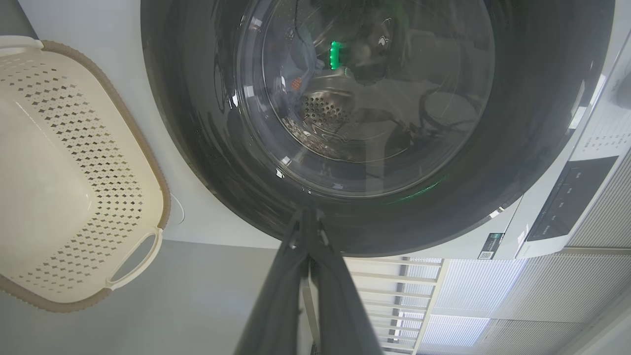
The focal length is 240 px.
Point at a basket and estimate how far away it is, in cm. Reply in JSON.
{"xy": [84, 191], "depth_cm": 40.1}
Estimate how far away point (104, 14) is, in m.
0.28
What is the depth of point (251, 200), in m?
0.34
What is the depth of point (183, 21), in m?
0.23
